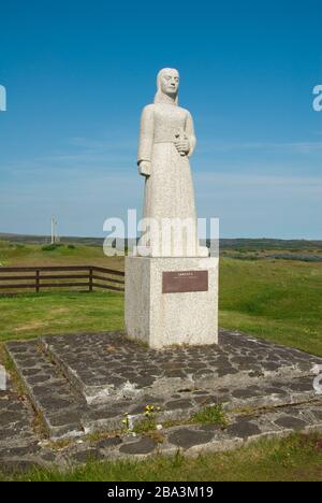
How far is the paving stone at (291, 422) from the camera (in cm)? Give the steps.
Edge pixels: (274, 421), (305, 426)
True size ≈ 38.2 cm
Size in the image = √((305 - 274)² + (426 - 421)²) = 31 px
Focal length ≈ 430 px
Depth = focal length · true size / size in the image = 430 · 38.2 / 31 = 529.9 cm
